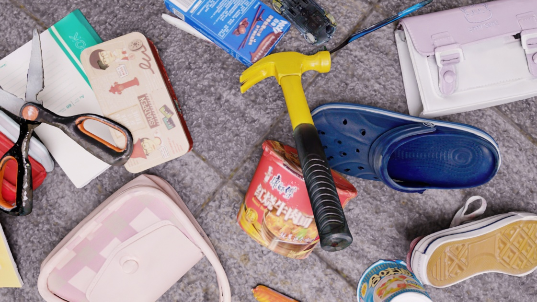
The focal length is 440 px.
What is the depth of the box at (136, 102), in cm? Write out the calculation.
Edges: (111, 39), (164, 163)
Physical size across the view ≈ 17.9 cm
Size in the image = √((164 − 111)² + (163 − 39)²) = 135 px
Distance from the camera = focal length × physical size ÷ size in the image = 440 × 17.9 ÷ 135 = 58.3 cm
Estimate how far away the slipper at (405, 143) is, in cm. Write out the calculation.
Edges: (315, 127), (500, 162)
Physical size across the view ≈ 24.3 cm
Size in the image = √((500 − 315)² + (162 − 127)²) = 188 px
Distance from the camera = focal length × physical size ÷ size in the image = 440 × 24.3 ÷ 188 = 56.9 cm
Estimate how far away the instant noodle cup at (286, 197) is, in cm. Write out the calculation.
Edges: (262, 143), (356, 195)
Physical size across the view ≈ 14.0 cm
Size in the image = √((356 − 262)² + (195 − 143)²) = 107 px
Distance from the camera = focal length × physical size ÷ size in the image = 440 × 14.0 ÷ 107 = 57.6 cm
